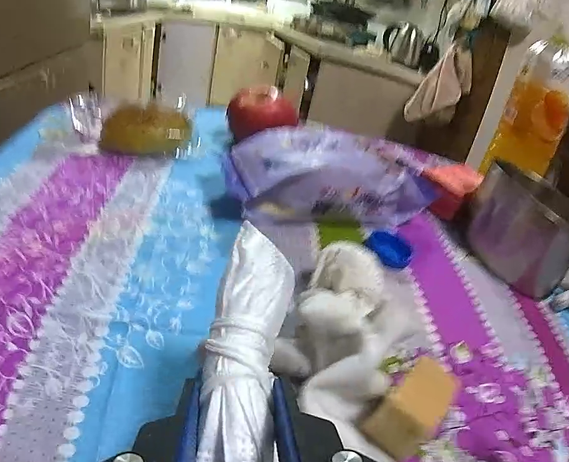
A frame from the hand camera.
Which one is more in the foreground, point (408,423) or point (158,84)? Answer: point (408,423)
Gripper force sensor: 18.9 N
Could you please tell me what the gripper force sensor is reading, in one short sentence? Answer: The gripper force sensor reads 18.9 N.
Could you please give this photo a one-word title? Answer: Kitchen
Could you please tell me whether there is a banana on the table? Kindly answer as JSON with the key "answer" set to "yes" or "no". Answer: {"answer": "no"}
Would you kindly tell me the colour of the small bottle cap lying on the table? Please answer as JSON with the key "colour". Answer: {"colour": "blue"}
